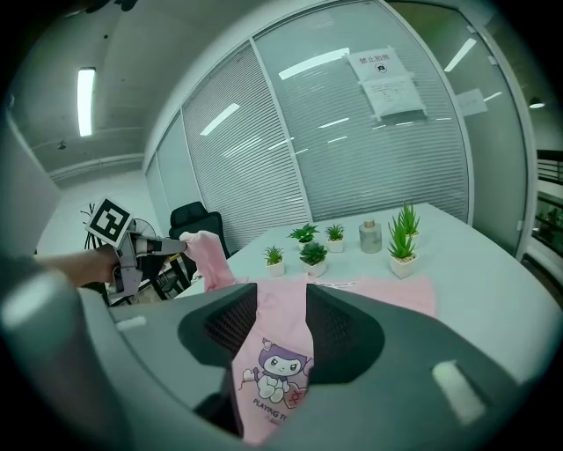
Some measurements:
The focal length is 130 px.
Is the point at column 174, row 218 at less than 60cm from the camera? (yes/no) no
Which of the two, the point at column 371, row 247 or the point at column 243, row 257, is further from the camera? the point at column 243, row 257
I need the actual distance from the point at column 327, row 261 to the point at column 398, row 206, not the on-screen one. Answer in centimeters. 63cm
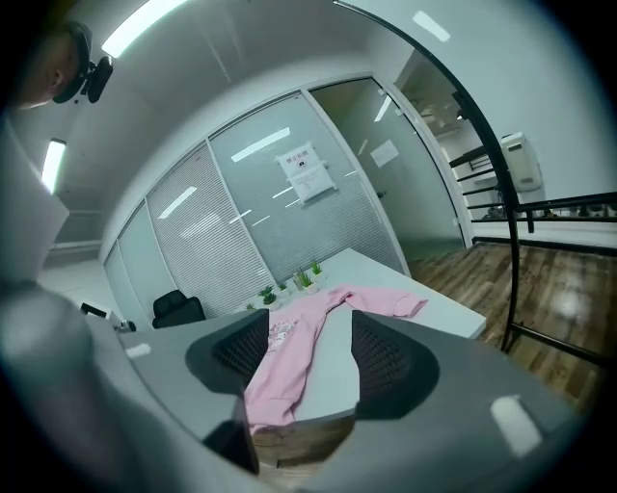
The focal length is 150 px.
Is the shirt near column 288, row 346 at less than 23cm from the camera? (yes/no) no
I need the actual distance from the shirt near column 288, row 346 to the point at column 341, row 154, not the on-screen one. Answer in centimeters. 138cm
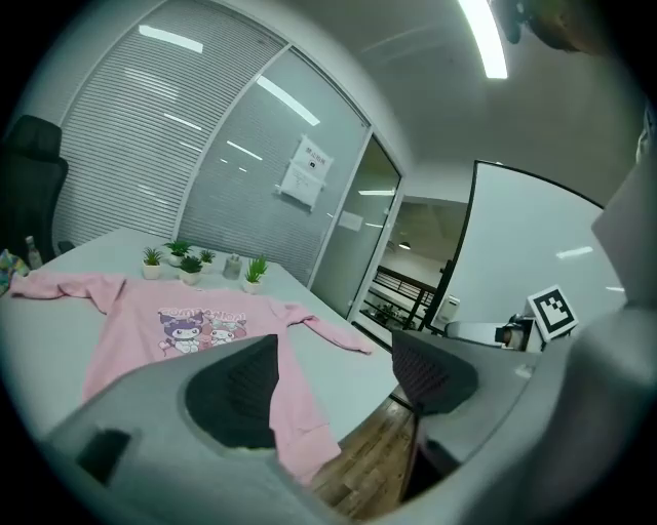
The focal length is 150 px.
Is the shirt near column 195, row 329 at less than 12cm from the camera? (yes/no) no
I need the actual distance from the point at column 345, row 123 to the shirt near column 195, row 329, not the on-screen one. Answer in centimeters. 170cm
